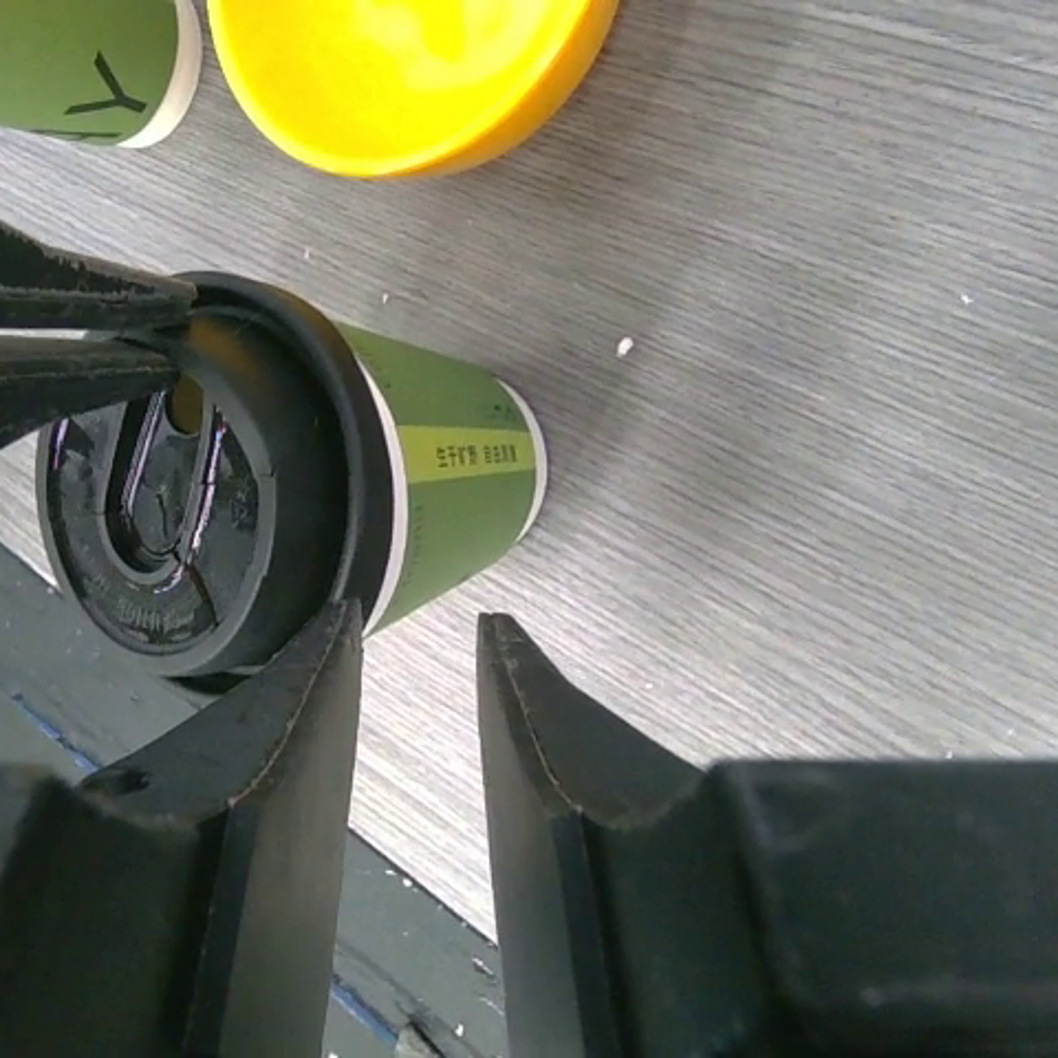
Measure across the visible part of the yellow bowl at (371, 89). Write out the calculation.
Real size ≈ 8.8 cm
Opposite edges: (232, 89), (574, 89)
Size in the image = 574 - 232 = 342 px
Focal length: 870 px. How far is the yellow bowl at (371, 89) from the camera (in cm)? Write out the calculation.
Distance from the camera = focal length * real size / size in the image = 870 * 8.8 / 342 = 22.4 cm
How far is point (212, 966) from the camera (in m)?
0.06
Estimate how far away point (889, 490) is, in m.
0.21
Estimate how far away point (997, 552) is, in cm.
20.3
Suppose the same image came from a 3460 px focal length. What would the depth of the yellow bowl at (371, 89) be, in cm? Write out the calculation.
Distance from the camera = focal length * real size / size in the image = 3460 * 8.8 / 342 = 89.0 cm
